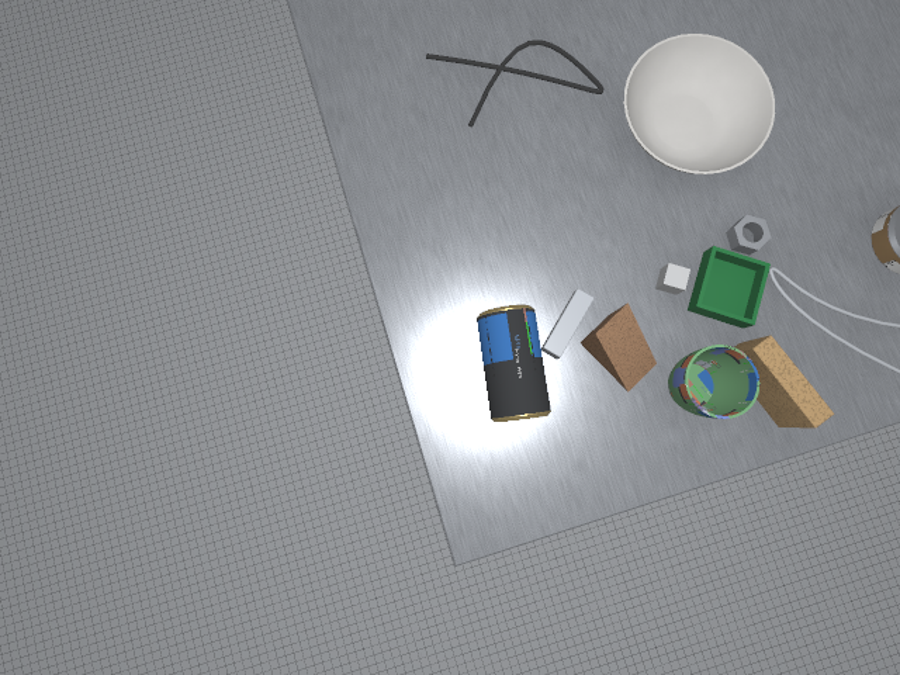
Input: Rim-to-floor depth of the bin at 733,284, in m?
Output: 0.02
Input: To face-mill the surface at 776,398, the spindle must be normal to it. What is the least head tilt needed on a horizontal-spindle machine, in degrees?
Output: 0
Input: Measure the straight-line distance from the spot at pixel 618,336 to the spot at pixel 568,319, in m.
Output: 0.06
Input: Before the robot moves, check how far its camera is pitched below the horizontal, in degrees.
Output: 82
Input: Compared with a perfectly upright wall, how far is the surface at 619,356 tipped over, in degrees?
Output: 47
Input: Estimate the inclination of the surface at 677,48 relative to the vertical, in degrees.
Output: 29
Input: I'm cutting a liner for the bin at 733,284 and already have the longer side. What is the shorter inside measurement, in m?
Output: 0.06
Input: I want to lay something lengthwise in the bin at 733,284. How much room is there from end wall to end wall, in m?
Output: 0.07
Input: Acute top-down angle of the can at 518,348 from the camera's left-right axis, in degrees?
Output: 82
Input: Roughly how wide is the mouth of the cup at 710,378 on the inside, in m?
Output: 0.07
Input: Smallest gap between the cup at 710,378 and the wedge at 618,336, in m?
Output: 0.02
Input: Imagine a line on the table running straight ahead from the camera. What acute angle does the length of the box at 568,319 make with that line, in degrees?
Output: 32
